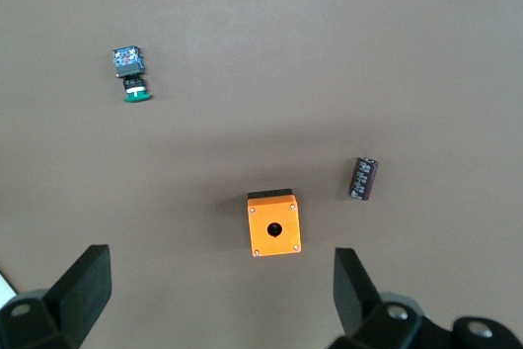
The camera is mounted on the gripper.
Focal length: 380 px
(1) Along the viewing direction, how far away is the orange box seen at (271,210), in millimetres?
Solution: 554
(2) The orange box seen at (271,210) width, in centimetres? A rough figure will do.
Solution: 7
